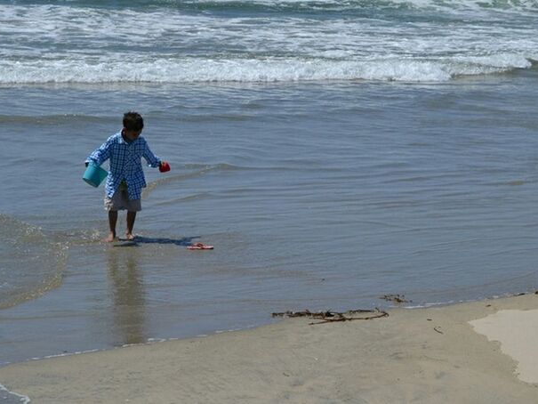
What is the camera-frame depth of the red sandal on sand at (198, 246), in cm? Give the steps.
Edge pixels: (187, 246), (214, 247)
True size across the line of sight: about 18.6 cm
Size in the image = sqrt((214 - 187)^2 + (247 - 246)^2) = 27 px
Focal length: about 2130 px
Distance = focal length * true size / size in the image = 2130 * 18.6 / 27 = 1467.3 cm
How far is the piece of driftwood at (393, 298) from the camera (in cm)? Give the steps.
Edge pixels: (381, 299), (409, 299)
True size across the line of sight: about 16.8 cm
Size in the image = 409 - 381 = 28 px
Distance = focal length * true size / size in the image = 2130 * 16.8 / 28 = 1278.0 cm
